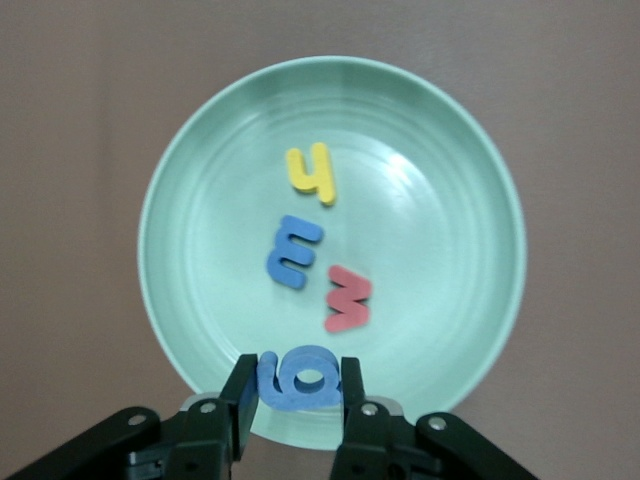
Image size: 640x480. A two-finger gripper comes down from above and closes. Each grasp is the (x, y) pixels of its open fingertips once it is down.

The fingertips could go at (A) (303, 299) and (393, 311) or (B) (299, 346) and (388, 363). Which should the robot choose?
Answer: A

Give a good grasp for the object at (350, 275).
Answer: [[311, 301], [384, 306]]

